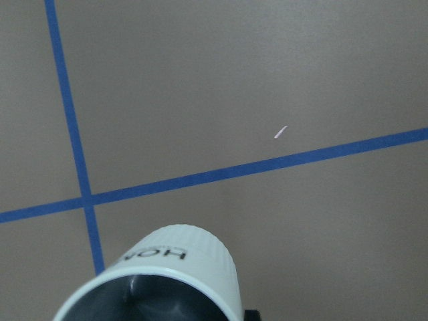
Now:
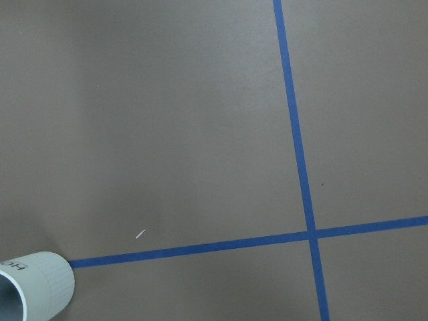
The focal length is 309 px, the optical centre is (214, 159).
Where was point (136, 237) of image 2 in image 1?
[275, 137]
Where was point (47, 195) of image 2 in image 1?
[146, 93]
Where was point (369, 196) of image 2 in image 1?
out of view
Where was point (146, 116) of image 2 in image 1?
out of view
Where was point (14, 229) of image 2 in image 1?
[106, 141]
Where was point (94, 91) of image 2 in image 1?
out of view
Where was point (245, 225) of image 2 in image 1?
out of view
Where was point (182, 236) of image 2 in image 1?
[340, 130]
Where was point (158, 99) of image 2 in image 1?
out of view
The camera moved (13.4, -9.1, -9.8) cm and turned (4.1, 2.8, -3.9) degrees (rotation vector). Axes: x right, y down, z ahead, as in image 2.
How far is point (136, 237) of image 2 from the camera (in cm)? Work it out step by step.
In image 1: (275, 137)
Lens distortion: small
Corrected for the turn = (275, 137) rotated by (-4.1, -2.8, 3.9) degrees = (260, 163)
Disparity in x = 260 - 136 = 124 px
Pixels from centre = 260 - 214 = 46 px
Depth = (focal length × move right - pixels from centre × move ahead) / disparity = (309 × 13.4 - 46 × (-9.8)) / 124 = (4140.6 - (-450.8)) / 124 = 4591.4 / 124 = 37.0 cm
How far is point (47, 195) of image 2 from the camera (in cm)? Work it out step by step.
In image 1: (146, 93)
Lens distortion: small
Corrected for the turn = (146, 93) rotated by (-4.1, -2.8, 3.9) degrees = (135, 110)
Disparity in x = 135 - 47 = 88 px
Pixels from centre = 135 - 214 = -79 px
Depth = (focal length × move right - pixels from centre × move ahead) / disparity = (309 × 13.4 - (-79) × (-9.8)) / 88 = (4140.6 - 774.2) / 88 = 3366.4 / 88 = 38.3 cm
